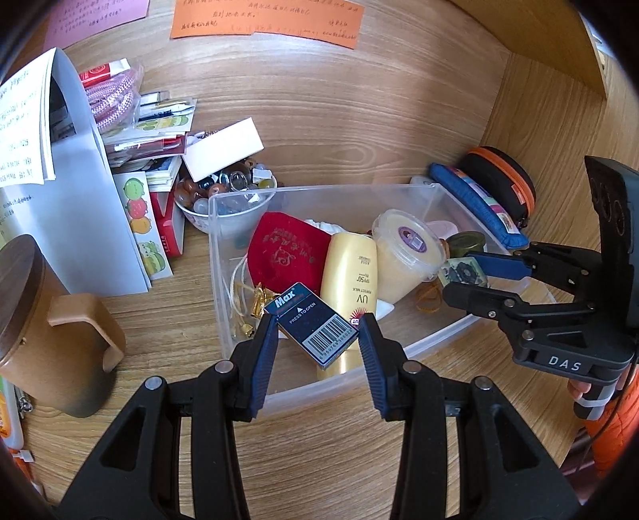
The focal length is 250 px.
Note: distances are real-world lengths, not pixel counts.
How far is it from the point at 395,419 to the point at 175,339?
173mm

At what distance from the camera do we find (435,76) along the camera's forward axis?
0.260m

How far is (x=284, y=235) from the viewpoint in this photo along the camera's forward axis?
0.588 feet

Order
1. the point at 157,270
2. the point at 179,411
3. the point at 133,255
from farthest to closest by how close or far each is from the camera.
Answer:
1. the point at 157,270
2. the point at 133,255
3. the point at 179,411

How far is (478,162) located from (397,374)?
413 millimetres

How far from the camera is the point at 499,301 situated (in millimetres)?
118

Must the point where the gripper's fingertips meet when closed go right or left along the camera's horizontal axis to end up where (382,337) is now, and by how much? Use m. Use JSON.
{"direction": "right", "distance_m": 0.027}

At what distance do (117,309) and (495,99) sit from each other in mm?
644

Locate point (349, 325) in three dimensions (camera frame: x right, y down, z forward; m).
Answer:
(0.016, 0.034, 0.123)

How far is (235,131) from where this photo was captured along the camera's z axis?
18.5 cm

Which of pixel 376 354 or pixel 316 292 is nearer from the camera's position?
pixel 376 354

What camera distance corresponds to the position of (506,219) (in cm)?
28.9

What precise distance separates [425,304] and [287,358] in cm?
14.0

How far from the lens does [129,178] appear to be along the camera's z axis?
0.133 metres

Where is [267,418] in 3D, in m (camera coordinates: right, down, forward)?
(-0.035, 0.109, 0.139)

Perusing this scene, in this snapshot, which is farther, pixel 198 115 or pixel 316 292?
pixel 198 115

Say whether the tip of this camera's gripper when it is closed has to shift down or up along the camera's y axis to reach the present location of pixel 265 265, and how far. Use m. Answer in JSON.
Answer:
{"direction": "up", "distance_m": 0.030}

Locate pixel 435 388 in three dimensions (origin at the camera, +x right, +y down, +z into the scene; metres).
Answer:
(0.037, 0.041, 0.063)

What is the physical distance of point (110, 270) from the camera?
160 mm

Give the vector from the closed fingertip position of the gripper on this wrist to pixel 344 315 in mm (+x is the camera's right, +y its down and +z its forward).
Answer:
(16, 1, 21)

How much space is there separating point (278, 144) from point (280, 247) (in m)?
0.168

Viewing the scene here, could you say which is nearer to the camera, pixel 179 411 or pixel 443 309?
pixel 179 411

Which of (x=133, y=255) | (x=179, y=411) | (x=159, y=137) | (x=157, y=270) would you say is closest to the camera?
(x=179, y=411)

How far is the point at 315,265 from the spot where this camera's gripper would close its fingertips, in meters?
0.048

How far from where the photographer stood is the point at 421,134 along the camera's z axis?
0.333m

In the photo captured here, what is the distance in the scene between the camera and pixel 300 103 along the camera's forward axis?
247mm

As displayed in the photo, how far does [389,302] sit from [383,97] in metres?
0.266
